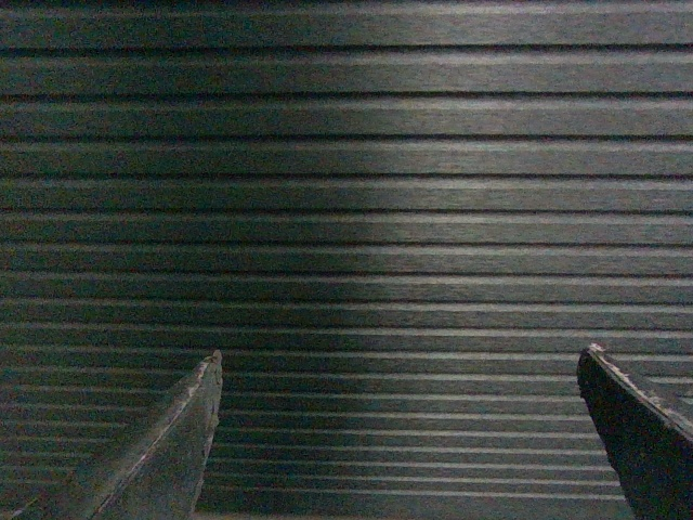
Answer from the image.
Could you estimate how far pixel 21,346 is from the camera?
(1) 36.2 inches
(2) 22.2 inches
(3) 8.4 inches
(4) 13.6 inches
(4)
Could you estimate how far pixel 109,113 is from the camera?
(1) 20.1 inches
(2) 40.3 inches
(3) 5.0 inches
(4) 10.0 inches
(4)
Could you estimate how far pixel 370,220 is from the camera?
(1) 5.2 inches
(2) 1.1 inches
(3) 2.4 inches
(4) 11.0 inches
(4)
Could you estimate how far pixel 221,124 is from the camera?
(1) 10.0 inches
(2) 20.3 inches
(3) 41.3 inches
(1)
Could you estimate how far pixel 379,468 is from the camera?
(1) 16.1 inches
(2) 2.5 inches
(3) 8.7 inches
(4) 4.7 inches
(1)
